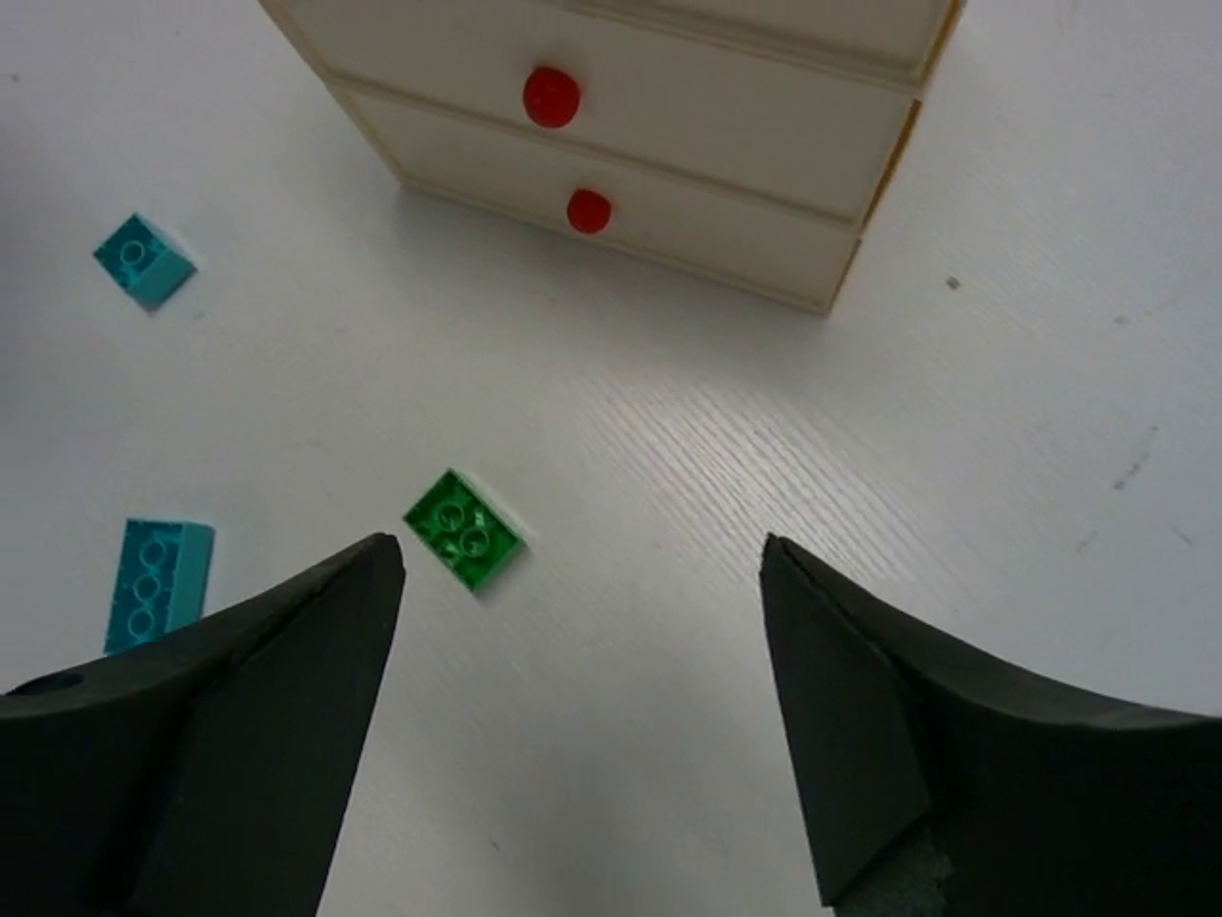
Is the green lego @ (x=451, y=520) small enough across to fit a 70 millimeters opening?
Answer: Yes
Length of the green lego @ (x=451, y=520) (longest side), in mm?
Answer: 49 millimeters
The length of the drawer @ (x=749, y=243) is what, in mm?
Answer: 221 millimeters
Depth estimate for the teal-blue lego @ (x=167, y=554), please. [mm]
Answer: 347 millimeters
